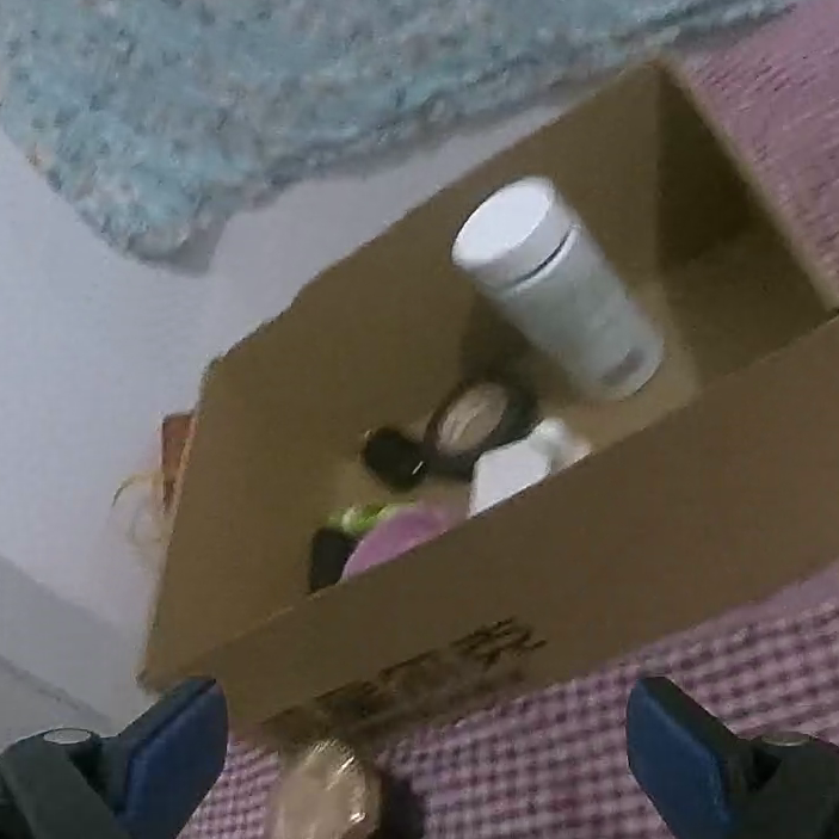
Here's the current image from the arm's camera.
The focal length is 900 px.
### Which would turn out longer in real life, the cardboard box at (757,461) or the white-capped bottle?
The cardboard box.

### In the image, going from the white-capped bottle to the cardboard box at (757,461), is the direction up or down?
Down.

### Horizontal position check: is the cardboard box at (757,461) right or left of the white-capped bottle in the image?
Right.

